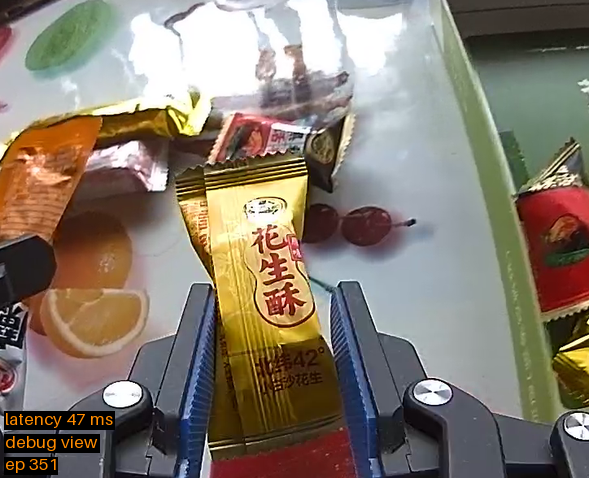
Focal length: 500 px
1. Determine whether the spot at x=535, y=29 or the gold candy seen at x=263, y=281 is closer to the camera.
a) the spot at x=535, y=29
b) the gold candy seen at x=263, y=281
b
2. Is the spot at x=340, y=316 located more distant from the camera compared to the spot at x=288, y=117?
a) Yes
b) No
b
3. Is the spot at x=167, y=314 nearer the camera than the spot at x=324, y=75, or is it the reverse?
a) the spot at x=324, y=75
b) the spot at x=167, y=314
b
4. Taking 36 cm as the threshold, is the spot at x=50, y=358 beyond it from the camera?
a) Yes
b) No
b
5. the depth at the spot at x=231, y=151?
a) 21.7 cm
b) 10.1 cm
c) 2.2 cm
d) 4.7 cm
a
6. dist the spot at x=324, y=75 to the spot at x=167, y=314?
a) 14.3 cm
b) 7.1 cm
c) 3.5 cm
a
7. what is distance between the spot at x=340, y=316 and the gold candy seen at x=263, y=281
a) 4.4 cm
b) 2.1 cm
b
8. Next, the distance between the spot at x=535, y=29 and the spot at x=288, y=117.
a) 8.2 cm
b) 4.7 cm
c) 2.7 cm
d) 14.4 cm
d
